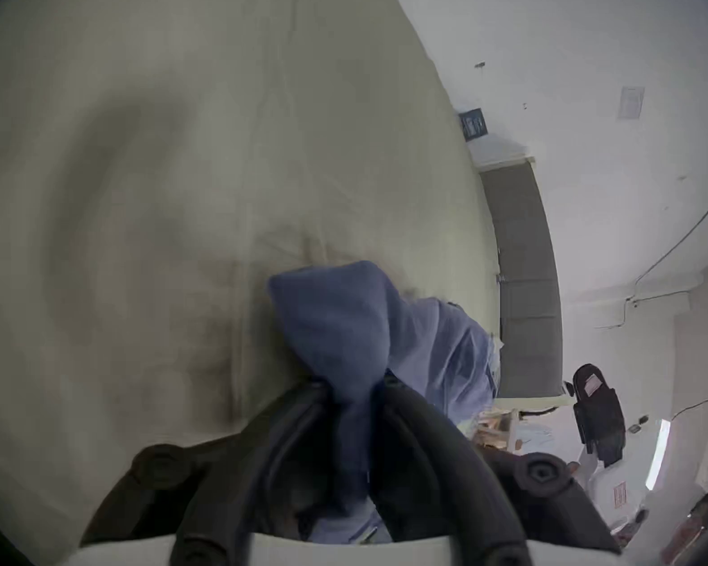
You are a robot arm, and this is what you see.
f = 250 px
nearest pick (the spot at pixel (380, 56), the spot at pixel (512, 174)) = spot at pixel (380, 56)
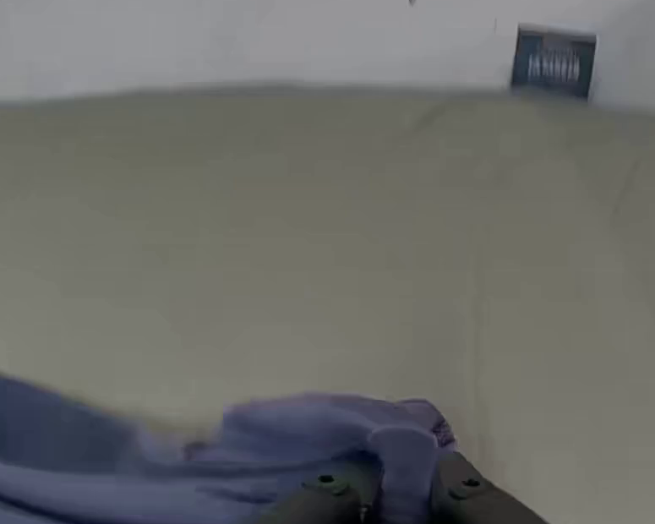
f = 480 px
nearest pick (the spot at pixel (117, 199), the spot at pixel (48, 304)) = spot at pixel (48, 304)
